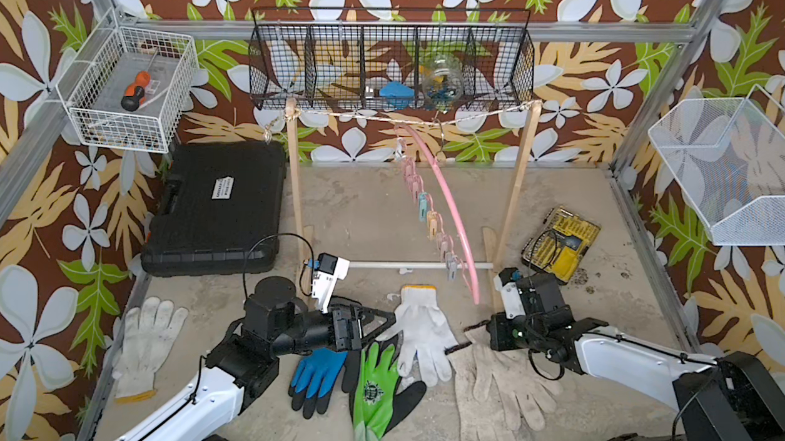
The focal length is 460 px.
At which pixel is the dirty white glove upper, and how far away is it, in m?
(516, 380), 0.863 m
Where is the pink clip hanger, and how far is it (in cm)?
(470, 273), 72.3 cm
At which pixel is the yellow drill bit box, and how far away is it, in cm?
(556, 247), 103.3 cm
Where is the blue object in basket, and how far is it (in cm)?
(400, 97), 95.6 cm
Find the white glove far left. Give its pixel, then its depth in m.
(150, 329), 0.936 m
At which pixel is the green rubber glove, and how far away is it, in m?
(379, 400), 0.840 m
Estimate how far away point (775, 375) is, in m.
0.777
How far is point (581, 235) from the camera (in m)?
1.064
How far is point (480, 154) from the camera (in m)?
1.250
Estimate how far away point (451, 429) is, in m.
0.821
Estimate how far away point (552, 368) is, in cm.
88.9
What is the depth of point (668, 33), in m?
0.965
